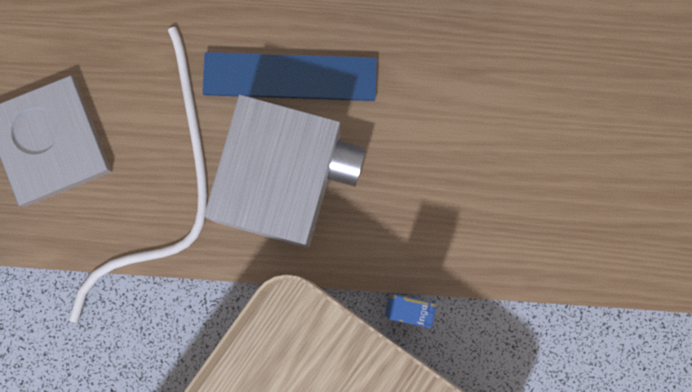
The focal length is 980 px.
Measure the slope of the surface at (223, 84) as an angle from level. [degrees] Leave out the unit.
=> 0
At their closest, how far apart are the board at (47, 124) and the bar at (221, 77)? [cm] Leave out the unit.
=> 7.1
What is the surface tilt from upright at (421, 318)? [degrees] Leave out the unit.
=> 90
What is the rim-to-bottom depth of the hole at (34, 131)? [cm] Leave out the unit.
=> 0.3
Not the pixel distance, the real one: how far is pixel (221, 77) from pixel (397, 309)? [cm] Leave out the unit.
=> 19.1
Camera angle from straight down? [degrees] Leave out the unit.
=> 5
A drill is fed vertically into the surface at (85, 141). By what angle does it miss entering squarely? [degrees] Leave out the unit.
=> 0
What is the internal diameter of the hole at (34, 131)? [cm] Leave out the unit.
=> 2.9
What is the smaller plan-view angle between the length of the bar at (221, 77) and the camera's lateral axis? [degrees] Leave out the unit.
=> 2
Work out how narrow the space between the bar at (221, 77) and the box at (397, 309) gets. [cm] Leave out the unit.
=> 12.1
